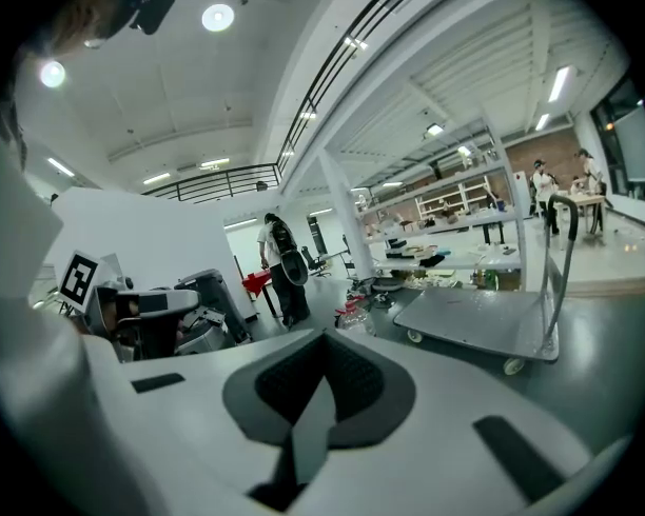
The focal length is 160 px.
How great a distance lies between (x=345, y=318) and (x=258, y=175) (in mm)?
4979

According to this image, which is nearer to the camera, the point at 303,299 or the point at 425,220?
the point at 425,220

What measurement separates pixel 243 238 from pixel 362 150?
174.15 inches

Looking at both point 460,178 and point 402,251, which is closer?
point 460,178

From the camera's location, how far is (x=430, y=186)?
1284 mm

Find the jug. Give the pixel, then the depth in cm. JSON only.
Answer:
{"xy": [356, 318], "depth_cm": 101.9}

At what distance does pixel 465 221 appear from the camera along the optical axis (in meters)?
1.14

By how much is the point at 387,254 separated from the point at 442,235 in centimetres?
407.5

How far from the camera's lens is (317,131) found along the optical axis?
2.12 meters

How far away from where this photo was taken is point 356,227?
94.91 inches

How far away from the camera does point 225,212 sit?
3.98 meters

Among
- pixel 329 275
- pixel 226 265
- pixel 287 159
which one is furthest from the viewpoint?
pixel 329 275

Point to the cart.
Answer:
(480, 312)

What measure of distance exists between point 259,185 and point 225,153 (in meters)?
3.67

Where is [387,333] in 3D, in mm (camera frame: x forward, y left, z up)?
(1300, -581, -682)

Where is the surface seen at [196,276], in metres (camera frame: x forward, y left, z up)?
(1.553, 1.450, -0.221)

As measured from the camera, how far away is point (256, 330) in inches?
86.53

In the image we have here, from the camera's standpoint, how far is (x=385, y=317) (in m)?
1.54

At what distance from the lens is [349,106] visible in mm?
1508
